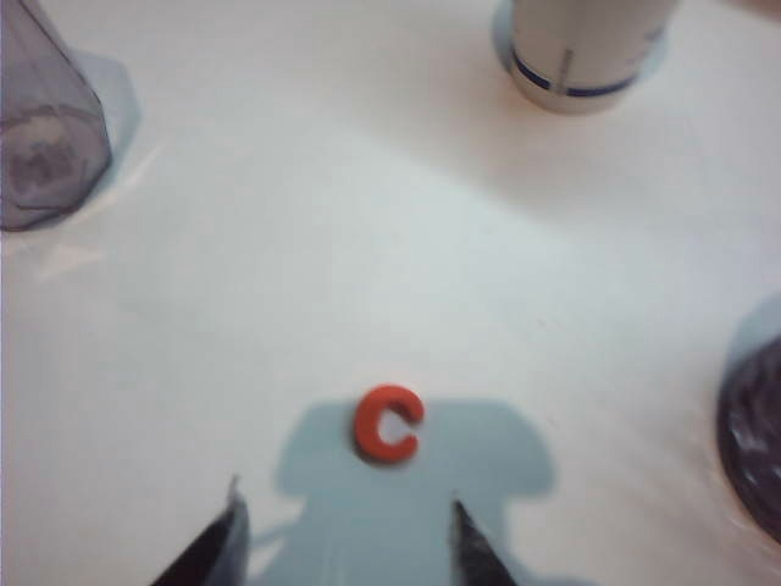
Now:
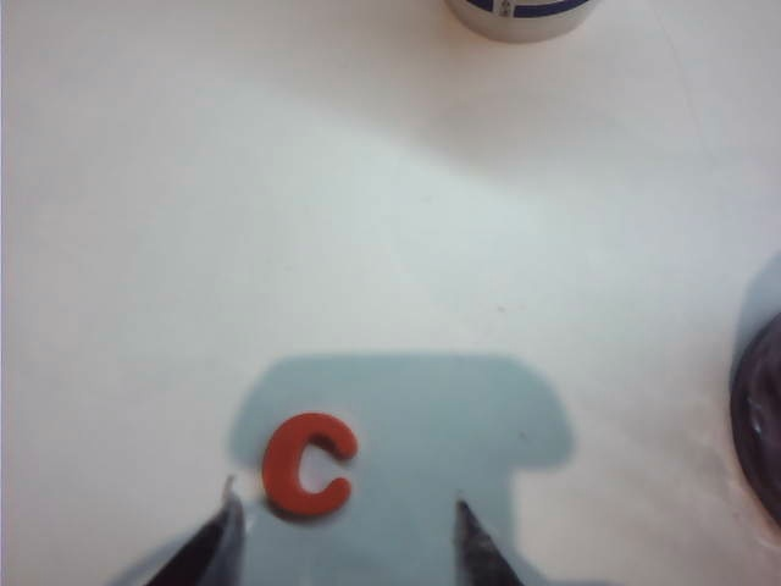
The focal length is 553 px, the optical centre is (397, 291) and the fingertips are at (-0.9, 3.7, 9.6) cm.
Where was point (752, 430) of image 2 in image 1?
[731, 433]
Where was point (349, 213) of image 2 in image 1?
[426, 239]
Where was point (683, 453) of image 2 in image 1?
[676, 449]
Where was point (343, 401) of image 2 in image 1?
[417, 378]
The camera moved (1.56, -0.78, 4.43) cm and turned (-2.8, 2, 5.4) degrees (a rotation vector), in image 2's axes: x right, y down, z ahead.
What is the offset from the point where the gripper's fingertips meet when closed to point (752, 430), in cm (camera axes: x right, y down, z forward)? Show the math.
Same point in image 1: (731, 433)
Lens distortion: small
Without the rotation = (731, 433) rotated by (2.8, -2, -5.4) degrees = (712, 372)
Parallax in y = 372 − 430 = -58 px
Pixels from centre = 372 − 291 = 81 px
Depth = (focal length × move down − pixels from centre × move ahead) / parallax = (553 × (-0.78) − 81 × 4.43) / (-58) = (-431.34 − 358.83) / (-58) = -790.17 / (-58) = 13.6 cm
Right of the camera = (x − centre x) × depth / focal length = (752 − 397) × 13.6 / 553 = 8.7 cm
Down from the camera = (y − centre y) × depth / focal length = (430 − 291) × 13.6 / 553 = 3.4 cm
From the fingertips = (right, down, depth) − fingertips = (8.7, 3.4, 13.6) − (-0.9, 3.7, 9.6) = (9.6, -0.3, 4.0) cm
If I closed now, would that point be between the fingertips? no
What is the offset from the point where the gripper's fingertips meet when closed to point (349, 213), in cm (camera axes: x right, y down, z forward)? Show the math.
Same point in image 1: (426, 239)
Lens distortion: small
Without the rotation = (426, 239) rotated by (2.8, -2, -5.4) degrees = (400, 210)
Parallax in x = 400 − 349 = 51 px
Pixels from centre = 400 − 397 = 3 px
Depth = (focal length × move right − pixels from centre × move ahead) / parallax = (553 × 1.56 − 3 × 4.43) / 51 = (862.68 − 13.29) / 51 = 849.39 / 51 = 16.7 cm
Right of the camera = (x − centre x) × depth / focal length = (349 − 397) × 16.7 / 553 = -1.4 cm
Down from the camera = (y − centre y) × depth / focal length = (213 − 291) × 16.7 / 553 = -2.4 cm
From the fingertips = (right, down, depth) − fingertips = (-1.4, -2.4, 16.7) − (-0.9, 3.7, 9.6) = (-0.5, -6.1, 7.1) cm
If I closed now, would that point be between the fingertips? no
